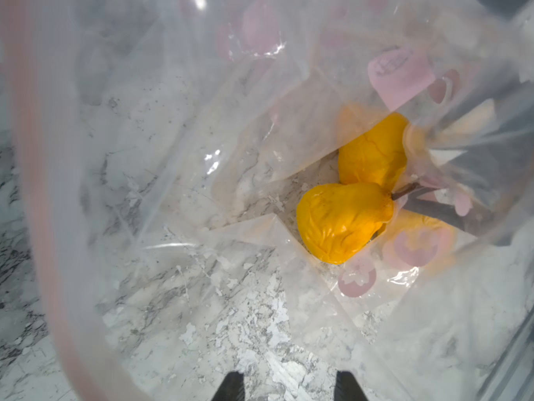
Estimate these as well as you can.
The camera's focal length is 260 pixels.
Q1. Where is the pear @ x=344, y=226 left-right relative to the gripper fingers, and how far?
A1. Right: 0.049 meters

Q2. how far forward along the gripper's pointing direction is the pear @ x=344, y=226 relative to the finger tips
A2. ~0.130 meters

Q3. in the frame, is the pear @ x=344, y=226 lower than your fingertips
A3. No

